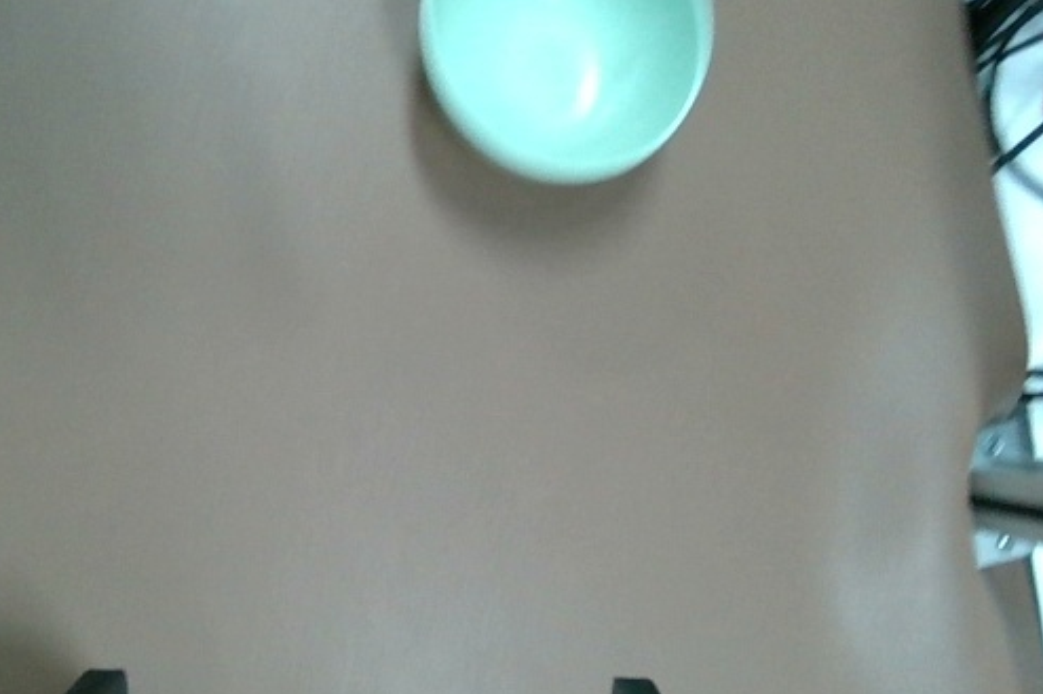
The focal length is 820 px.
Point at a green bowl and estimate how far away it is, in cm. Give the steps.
Pixel: (564, 3)
Endpoints: (421, 40), (712, 40)
Size in the image = 712 - 421 = 291 px
Real size: about 13.3 cm
Depth = focal length * real size / size in the image = 820 * 13.3 / 291 = 37.5 cm
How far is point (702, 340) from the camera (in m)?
0.437
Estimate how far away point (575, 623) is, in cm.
43.0
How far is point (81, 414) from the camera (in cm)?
38.1
